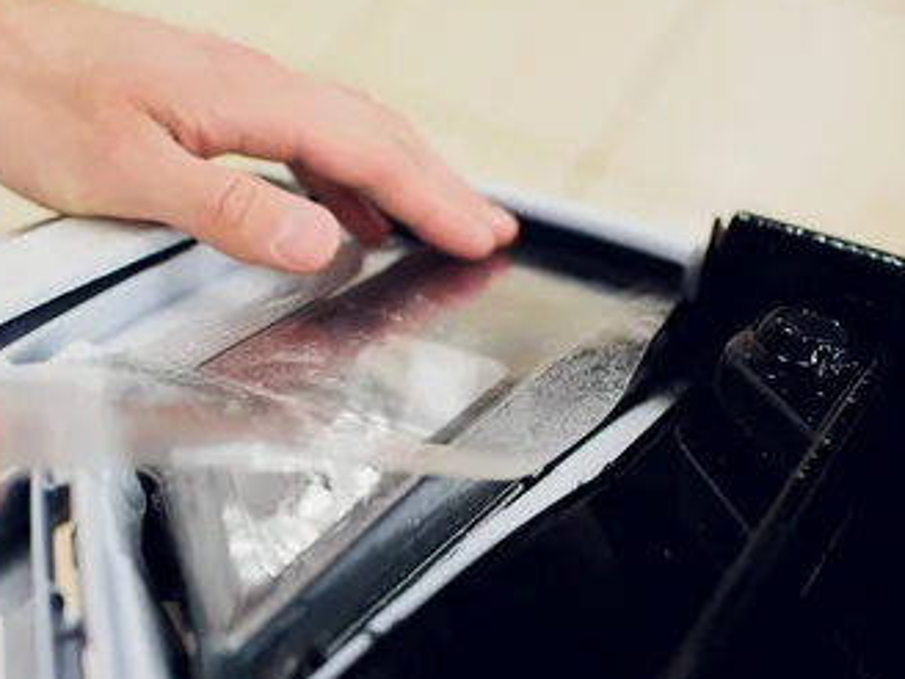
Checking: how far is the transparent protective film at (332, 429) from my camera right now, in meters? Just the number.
0.547
